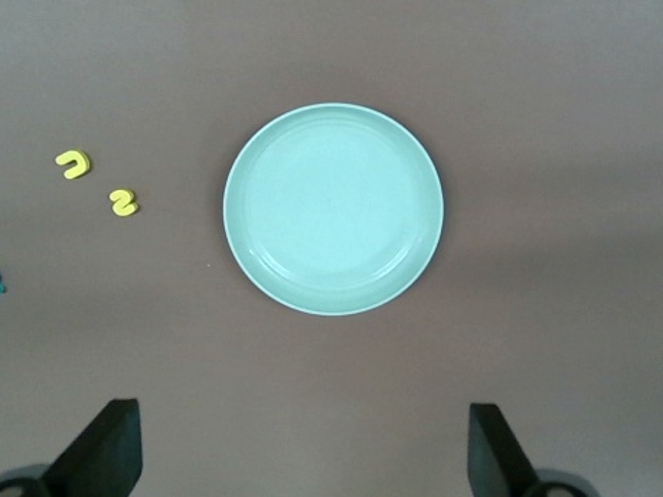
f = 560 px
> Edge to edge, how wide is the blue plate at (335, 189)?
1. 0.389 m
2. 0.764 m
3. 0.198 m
3. 0.198 m
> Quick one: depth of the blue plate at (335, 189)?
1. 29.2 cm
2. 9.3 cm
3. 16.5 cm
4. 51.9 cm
4. 51.9 cm
